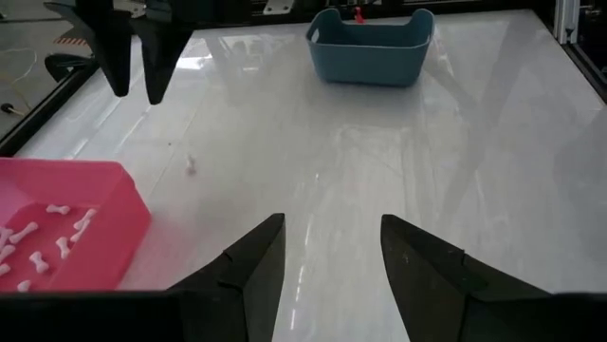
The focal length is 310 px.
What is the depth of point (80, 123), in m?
0.431
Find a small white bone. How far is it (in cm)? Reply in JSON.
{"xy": [15, 237], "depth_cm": 30.2}
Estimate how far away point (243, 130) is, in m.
0.379
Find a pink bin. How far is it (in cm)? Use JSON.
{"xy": [85, 185], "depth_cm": 29.7}
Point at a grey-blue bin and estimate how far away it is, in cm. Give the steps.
Location: (367, 53)
Opposite edges: (309, 46), (427, 48)
Apparent size = √((427 - 309)² + (48 - 46)²) = 118 px
True size ≈ 13.8 cm
Depth = focal length × true size / apparent size = 310 × 13.8 / 118 = 36.3 cm
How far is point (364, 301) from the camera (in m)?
0.235
